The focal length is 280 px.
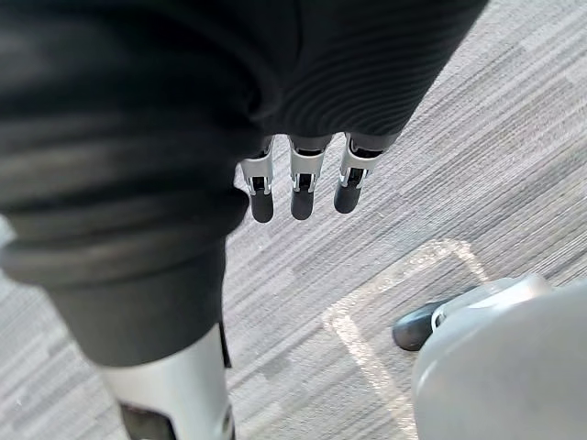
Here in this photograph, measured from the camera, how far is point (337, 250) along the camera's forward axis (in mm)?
579

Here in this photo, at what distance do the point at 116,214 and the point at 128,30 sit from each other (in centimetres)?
2.6

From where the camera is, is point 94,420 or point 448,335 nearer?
point 448,335

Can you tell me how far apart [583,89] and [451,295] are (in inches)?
17.79

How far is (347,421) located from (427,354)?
45.3 cm

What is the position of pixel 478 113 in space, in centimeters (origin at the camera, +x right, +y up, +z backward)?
(37.4, 23.1, -54.1)

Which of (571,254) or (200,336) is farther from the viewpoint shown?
(571,254)

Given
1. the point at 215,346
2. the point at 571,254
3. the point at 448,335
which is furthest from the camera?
the point at 571,254

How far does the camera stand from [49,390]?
2.555 ft

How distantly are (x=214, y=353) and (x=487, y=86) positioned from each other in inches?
27.73

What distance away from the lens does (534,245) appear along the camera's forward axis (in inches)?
18.89

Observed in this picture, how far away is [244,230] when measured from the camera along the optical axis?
0.651 m

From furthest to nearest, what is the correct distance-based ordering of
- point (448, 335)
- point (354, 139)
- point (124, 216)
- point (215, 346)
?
point (448, 335), point (354, 139), point (215, 346), point (124, 216)

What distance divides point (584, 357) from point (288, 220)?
0.528 metres

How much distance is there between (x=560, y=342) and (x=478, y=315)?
0.125ft

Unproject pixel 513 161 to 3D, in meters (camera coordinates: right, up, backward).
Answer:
(0.417, 0.128, -0.510)

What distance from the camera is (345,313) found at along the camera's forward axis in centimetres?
55.4

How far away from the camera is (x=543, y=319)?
0.125 metres

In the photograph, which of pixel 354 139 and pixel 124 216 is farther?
pixel 354 139

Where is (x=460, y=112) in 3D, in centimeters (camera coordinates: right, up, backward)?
(34.6, 23.7, -55.1)

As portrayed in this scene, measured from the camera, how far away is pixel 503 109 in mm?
529

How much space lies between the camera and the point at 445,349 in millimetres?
157

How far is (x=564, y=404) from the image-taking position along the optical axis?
0.117 meters
